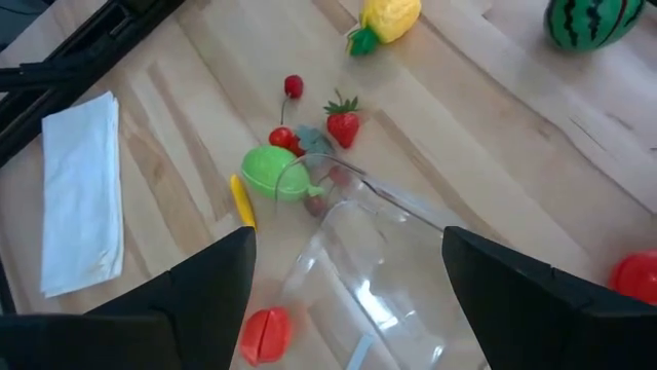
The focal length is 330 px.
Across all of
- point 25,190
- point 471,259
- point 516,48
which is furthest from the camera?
point 25,190

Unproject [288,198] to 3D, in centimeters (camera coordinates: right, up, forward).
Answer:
(-3.6, -1.3, 31.2)

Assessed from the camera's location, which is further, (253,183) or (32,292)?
(32,292)

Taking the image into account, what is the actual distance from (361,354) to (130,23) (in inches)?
18.95

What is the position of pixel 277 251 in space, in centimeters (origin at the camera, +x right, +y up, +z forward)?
(-4.9, -6.6, 33.3)

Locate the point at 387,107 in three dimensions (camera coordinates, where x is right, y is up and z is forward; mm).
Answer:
(60, 77, 332)

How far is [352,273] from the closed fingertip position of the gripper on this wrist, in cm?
21.0

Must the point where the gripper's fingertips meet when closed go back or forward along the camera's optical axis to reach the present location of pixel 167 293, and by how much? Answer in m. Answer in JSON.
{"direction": "back", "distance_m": 0.046}

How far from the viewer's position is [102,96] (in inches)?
17.55

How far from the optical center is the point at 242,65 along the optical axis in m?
0.39

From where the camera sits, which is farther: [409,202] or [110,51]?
[110,51]

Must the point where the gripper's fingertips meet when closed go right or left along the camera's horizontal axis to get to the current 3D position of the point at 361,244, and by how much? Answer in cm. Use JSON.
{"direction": "right", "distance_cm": 2.2}

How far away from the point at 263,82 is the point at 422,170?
0.665 feet

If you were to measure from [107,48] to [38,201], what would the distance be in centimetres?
22.4

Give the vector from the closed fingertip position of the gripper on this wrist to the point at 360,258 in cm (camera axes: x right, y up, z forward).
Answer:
(2.1, -5.0, 20.0)

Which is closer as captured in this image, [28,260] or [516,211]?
[516,211]

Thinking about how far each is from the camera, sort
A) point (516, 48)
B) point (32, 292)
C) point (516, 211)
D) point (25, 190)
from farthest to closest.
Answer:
point (25, 190) → point (32, 292) → point (516, 48) → point (516, 211)

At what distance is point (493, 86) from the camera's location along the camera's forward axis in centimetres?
30.8

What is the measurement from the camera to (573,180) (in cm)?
27.4

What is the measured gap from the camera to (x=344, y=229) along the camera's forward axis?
0.32m

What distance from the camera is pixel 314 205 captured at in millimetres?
331

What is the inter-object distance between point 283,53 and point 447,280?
29.2 cm

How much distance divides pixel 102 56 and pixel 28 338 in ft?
1.70

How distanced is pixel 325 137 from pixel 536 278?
10.88 inches

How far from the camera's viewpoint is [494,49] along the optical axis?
315mm

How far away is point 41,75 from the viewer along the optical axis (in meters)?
0.41

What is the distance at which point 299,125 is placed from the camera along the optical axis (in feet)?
1.06
